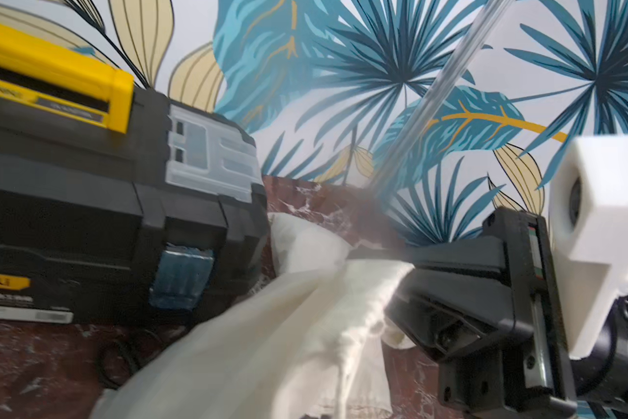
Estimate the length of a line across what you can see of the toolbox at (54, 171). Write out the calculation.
Real span ≈ 23.4 cm
Endpoints: (50, 321), (59, 47)
Span in pixels = sqrt((59 - 50)^2 + (321 - 47)^2) = 274 px
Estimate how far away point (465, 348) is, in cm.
17.3
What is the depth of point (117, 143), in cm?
29.2
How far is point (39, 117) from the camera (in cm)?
26.7
